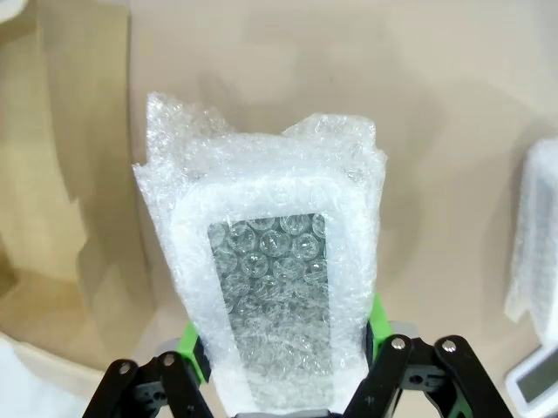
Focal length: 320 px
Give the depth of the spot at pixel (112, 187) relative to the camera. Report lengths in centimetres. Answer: 17.8
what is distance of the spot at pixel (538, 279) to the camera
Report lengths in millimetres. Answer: 172
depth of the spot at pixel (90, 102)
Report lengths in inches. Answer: 5.6
